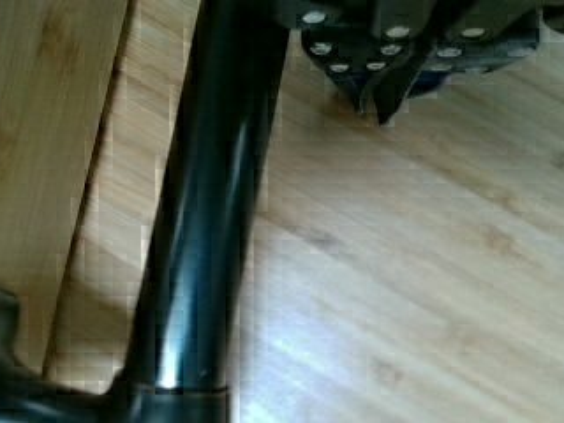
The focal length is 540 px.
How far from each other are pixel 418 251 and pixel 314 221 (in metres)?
0.037

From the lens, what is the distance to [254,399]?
0.183 meters

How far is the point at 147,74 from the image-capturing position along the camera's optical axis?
0.648 feet

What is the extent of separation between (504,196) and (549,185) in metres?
0.016

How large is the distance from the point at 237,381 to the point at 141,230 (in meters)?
0.062

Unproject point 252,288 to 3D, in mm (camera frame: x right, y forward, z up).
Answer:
(-10, 188, -26)

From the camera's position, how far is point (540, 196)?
190mm

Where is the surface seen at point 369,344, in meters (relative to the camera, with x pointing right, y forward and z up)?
(0.029, 0.185, -0.045)

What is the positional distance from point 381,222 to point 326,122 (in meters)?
0.040

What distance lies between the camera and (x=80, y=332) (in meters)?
0.189

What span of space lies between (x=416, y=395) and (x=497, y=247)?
2.25 inches

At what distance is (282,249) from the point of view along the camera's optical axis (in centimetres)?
18.9

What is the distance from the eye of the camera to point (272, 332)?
7.30 inches

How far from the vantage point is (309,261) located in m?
0.188

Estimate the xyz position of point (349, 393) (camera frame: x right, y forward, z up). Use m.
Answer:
(0.023, 0.183, -0.061)

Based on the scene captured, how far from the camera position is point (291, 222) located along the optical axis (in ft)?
0.623

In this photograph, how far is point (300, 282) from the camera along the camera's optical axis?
18.7cm

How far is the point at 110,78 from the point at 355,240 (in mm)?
106
